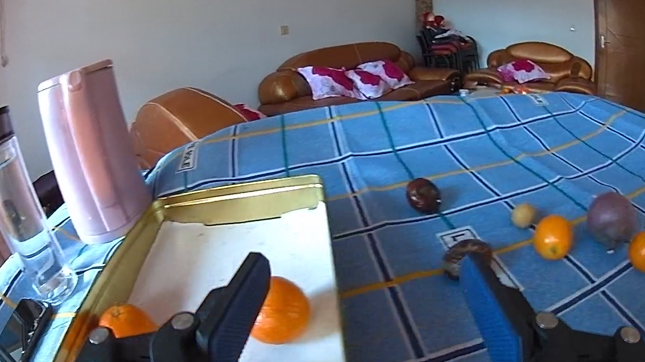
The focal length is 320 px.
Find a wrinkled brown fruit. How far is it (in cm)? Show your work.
Pixel: (423, 193)
Edges: (406, 195), (440, 195)
Span in pixels = 440 - 406 = 34 px
Real span: about 3.6 cm
Distance = focal length * real span / span in pixels = 320 * 3.6 / 34 = 33.9 cm
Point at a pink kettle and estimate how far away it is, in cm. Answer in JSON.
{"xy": [104, 191], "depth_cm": 26.2}
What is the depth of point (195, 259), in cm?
26.8
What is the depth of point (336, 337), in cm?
18.6
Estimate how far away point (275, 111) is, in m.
2.413
